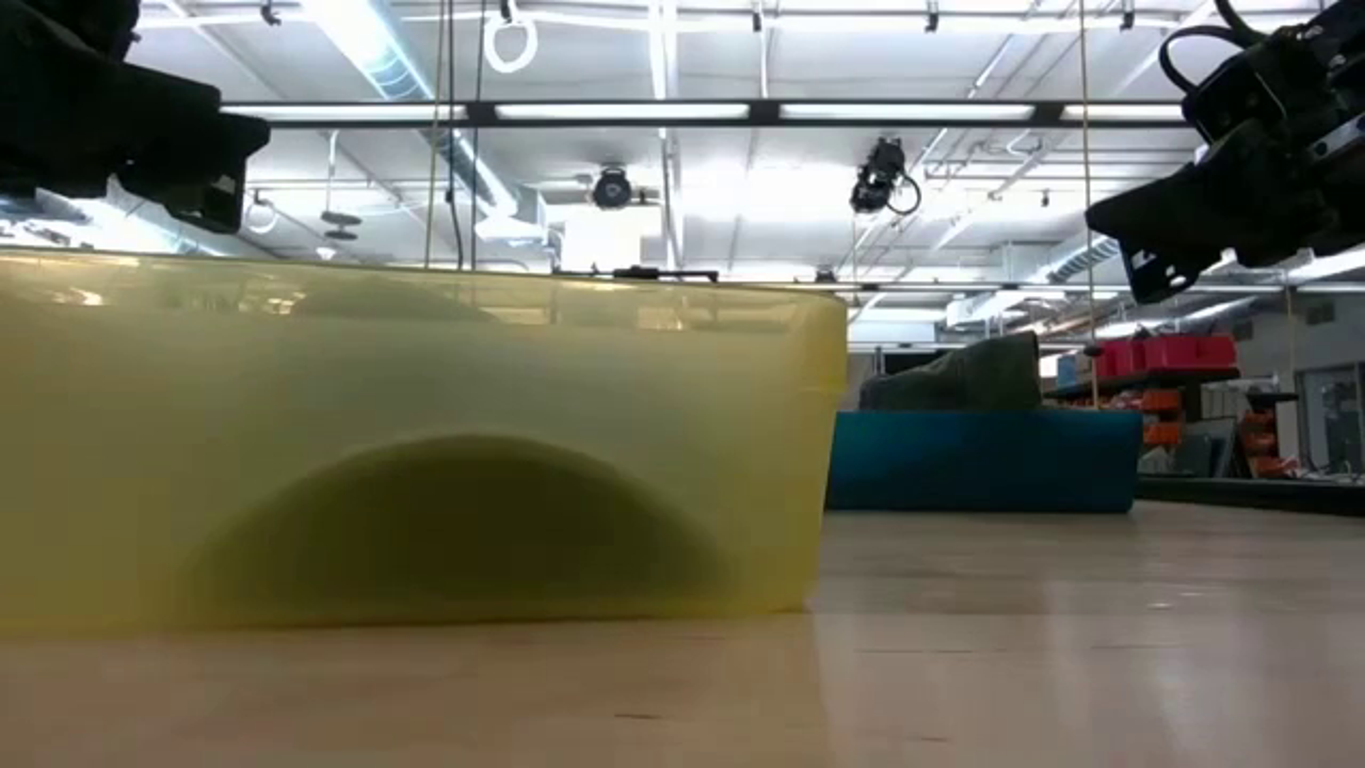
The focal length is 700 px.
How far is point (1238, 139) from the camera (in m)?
0.346
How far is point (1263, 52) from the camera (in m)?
0.361
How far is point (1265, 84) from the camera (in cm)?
35.8
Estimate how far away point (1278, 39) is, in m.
0.355
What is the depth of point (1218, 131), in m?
0.394
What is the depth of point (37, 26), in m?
0.289
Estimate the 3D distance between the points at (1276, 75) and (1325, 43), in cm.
2.1
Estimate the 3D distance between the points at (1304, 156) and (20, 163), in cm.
59.2
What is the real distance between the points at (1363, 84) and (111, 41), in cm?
59.6
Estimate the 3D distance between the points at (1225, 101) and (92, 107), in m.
0.559
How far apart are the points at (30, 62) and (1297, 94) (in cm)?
58.9
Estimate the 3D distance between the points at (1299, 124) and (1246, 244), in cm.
6.4
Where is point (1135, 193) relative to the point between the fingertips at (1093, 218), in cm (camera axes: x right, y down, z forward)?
1.7, -1.1, -0.8
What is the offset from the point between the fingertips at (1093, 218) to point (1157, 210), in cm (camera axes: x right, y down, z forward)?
2.5, -0.1, -1.2
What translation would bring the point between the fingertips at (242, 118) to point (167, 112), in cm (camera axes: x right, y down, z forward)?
-1.9, 0.5, -2.1
